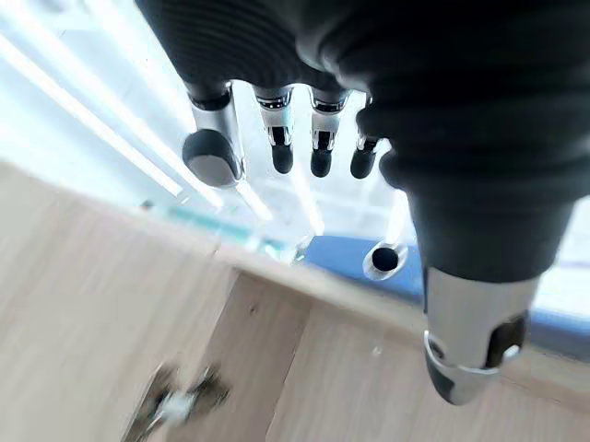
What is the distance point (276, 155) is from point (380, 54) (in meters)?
0.135

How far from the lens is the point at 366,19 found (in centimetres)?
4.8

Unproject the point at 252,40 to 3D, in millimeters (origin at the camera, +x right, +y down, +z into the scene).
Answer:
(-12, -46, 69)

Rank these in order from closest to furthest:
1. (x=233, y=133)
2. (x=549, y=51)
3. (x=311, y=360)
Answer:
(x=549, y=51) → (x=233, y=133) → (x=311, y=360)

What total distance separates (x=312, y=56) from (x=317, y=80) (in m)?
0.019

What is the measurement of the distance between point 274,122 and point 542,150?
0.404 ft

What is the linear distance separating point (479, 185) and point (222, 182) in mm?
99

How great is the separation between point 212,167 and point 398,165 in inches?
3.12

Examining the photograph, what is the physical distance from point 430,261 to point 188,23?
3.15 inches

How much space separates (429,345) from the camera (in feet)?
0.291

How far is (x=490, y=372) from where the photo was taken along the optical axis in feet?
0.260

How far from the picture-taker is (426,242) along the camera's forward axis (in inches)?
2.79

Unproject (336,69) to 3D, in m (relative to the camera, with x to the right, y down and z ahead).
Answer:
(0.007, -0.035, 0.060)

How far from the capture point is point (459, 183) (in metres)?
0.056

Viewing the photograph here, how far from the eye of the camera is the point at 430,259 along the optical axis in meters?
0.072

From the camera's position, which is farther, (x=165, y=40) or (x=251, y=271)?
(x=251, y=271)

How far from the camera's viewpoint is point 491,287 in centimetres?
6.5

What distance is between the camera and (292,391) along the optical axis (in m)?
0.495

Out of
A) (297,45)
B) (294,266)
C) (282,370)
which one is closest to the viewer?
(297,45)

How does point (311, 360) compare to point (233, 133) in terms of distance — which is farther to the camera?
point (311, 360)

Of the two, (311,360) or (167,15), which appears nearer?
(167,15)

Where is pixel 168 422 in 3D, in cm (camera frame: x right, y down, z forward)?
(-10.2, 14.2, 22.3)

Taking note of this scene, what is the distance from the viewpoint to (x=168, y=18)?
67 mm
